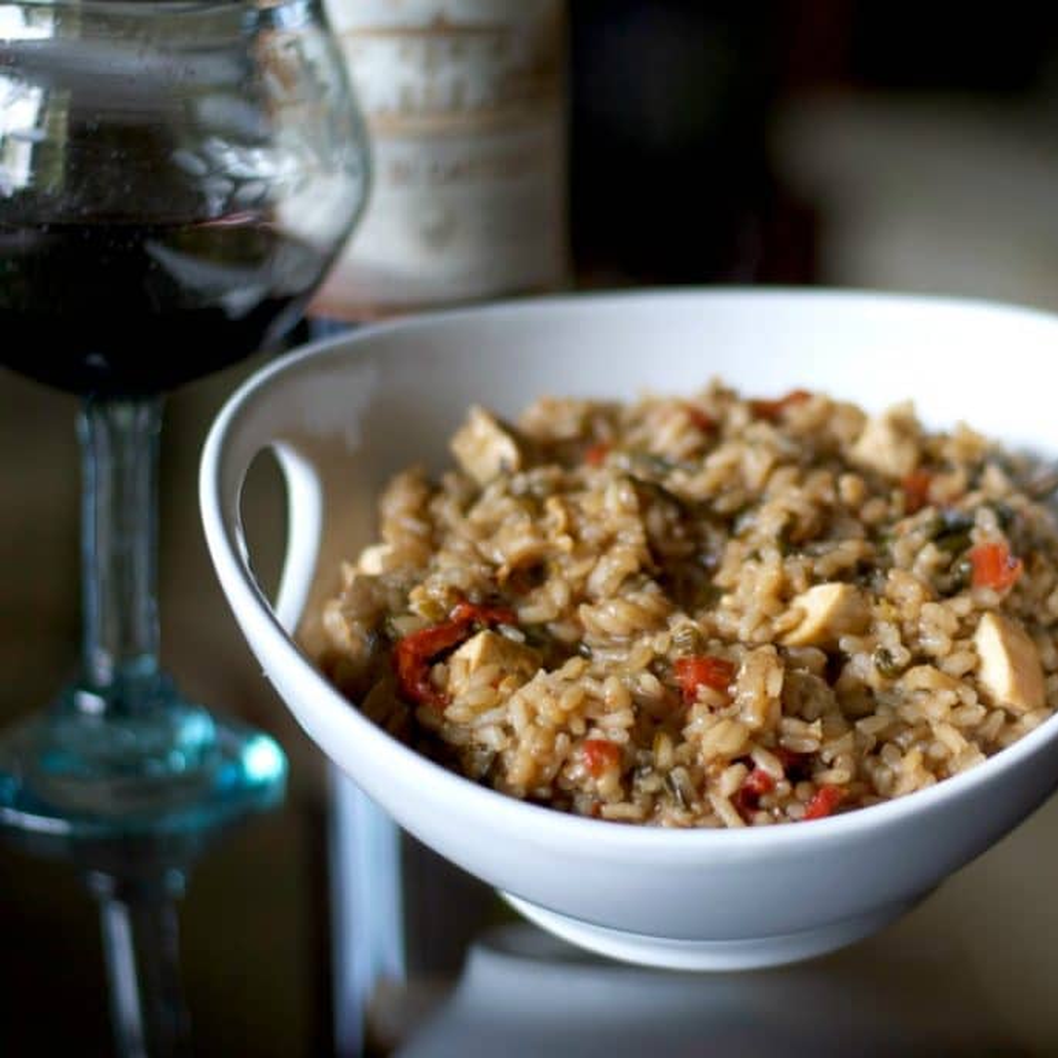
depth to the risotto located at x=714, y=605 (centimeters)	48.4
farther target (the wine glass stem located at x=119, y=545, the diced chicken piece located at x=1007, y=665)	wine glass stem
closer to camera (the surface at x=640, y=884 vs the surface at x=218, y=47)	surface at x=640, y=884
